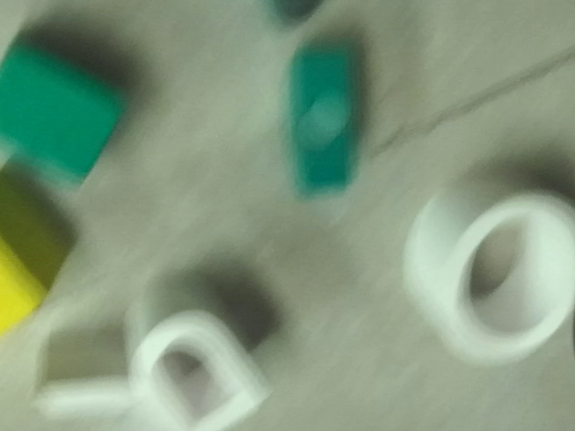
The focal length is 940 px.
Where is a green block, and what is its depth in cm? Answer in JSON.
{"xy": [50, 110], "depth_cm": 31.1}
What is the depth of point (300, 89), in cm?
33.9
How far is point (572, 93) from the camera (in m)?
0.396
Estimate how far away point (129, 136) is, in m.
0.354
